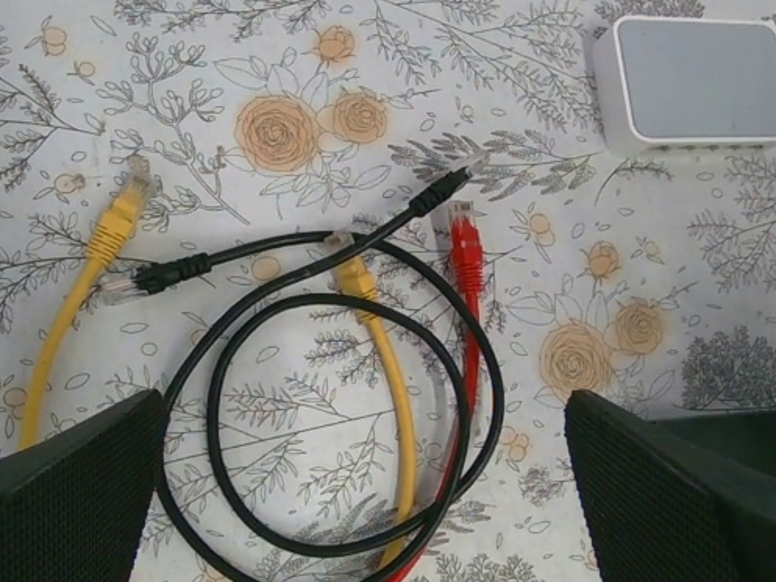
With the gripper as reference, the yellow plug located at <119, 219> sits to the left.
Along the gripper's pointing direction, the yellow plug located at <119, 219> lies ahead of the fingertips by 0.132 meters.
